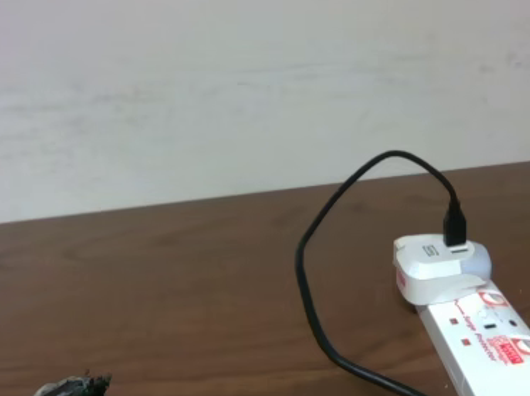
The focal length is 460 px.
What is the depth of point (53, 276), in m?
0.48
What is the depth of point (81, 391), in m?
0.09
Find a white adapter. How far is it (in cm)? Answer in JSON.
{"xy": [506, 375], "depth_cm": 28.4}
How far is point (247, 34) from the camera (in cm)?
52.7
